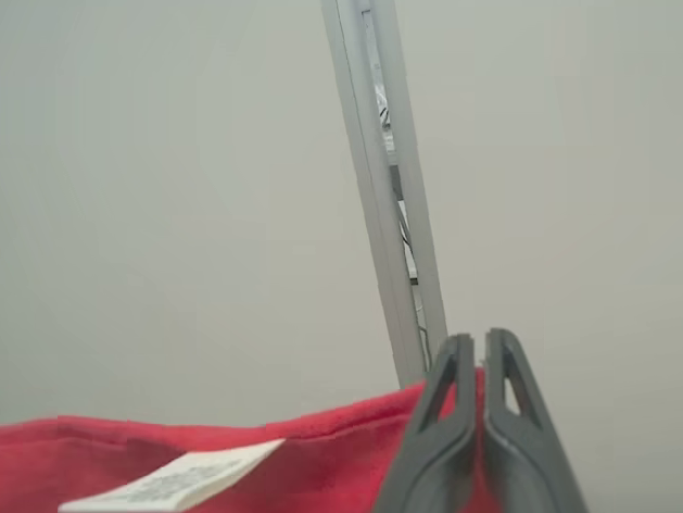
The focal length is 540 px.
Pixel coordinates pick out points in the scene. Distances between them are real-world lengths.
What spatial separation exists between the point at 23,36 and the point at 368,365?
0.594 metres

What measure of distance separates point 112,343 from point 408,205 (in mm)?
537

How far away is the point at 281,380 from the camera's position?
2.460ft

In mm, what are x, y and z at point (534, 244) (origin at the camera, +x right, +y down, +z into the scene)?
(196, -15, 529)

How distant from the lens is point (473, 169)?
0.539 m

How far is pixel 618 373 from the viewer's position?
0.514 meters

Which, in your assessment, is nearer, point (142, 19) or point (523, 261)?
point (523, 261)

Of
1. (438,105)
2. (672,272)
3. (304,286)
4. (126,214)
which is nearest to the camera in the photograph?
(672,272)

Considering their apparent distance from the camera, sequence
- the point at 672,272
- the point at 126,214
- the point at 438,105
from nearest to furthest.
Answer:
the point at 672,272 < the point at 438,105 < the point at 126,214

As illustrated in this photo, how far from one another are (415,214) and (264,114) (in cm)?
20.0

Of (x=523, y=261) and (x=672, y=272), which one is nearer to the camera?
(x=672, y=272)

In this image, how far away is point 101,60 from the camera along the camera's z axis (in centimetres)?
73.5

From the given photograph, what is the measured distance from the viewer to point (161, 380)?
34.39 inches

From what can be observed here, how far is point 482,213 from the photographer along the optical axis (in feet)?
1.797

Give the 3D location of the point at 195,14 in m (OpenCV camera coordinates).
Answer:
(-0.150, -0.257, 0.647)

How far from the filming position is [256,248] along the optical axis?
68.9 cm

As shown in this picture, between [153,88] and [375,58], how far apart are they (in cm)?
28.6

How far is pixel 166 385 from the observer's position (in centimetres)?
87.6

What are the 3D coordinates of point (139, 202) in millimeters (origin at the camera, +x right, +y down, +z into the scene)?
(-252, -66, 779)

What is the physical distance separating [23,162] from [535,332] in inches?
28.40

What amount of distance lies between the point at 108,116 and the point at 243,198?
210 millimetres

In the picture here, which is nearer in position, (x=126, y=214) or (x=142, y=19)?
(x=142, y=19)

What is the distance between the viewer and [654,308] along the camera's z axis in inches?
18.86
